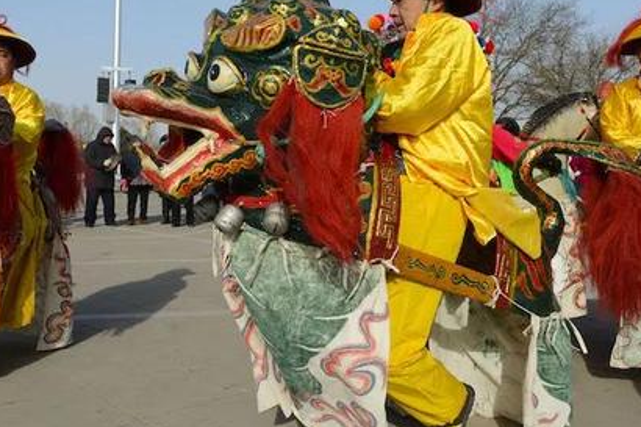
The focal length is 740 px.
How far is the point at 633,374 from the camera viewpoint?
4354 millimetres

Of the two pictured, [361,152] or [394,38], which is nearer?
[361,152]

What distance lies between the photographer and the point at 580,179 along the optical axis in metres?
3.96

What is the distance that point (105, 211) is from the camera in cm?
1317

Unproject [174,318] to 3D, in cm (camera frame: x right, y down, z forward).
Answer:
(-113, 81, 577)

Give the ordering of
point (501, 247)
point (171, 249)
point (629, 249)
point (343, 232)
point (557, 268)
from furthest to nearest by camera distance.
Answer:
point (171, 249)
point (557, 268)
point (629, 249)
point (501, 247)
point (343, 232)

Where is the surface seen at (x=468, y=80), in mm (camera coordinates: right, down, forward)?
(501, -451, 2474)

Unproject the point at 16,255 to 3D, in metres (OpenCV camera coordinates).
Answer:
(-1.77, 0.24, 4.32)

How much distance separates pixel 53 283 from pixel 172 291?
7.09ft

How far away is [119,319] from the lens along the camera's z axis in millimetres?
5744

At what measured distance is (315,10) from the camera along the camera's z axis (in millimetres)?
2367

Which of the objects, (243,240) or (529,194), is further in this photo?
(529,194)

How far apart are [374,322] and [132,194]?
11.6m

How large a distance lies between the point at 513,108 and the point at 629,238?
83.2 feet

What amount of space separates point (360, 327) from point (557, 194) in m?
2.48

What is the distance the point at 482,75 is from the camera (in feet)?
8.50

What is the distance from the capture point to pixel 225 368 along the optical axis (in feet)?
14.3

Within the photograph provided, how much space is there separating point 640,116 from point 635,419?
164 cm

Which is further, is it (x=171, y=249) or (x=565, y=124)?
(x=171, y=249)

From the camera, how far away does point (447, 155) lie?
258cm

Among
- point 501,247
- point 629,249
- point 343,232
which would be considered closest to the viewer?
point 343,232

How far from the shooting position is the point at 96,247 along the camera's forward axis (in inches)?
397

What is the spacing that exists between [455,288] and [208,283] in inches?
196
